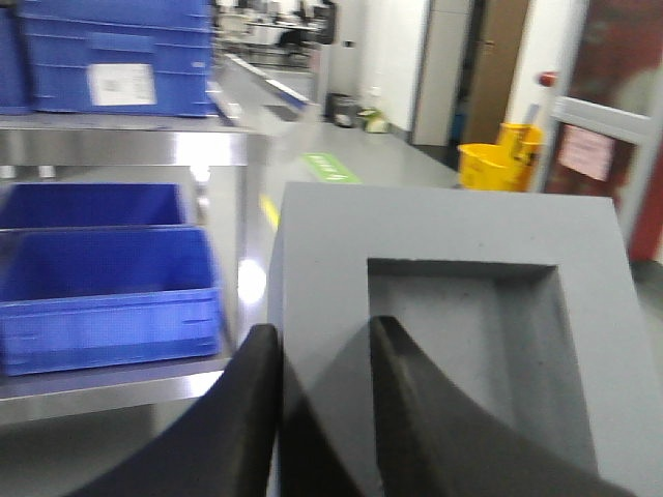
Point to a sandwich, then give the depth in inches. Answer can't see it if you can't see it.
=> can't see it
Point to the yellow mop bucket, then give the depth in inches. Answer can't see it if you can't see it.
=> 497,159, 126 inches
